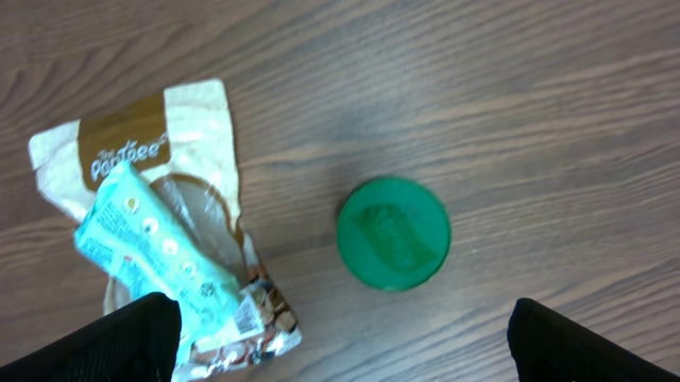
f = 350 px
What depth does the camera see point (214, 23) at (centimeters)? about 27.4 centimeters
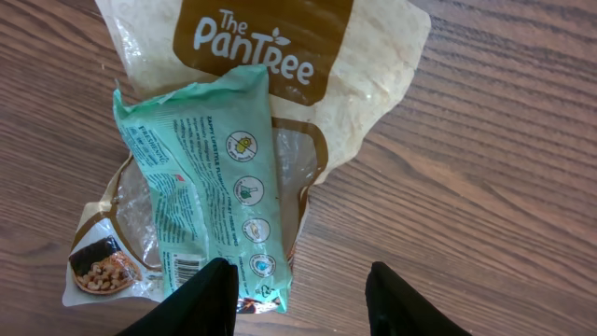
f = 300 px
What depth does the camera see point (139, 231) at (centimeters)? about 17.5 centimeters
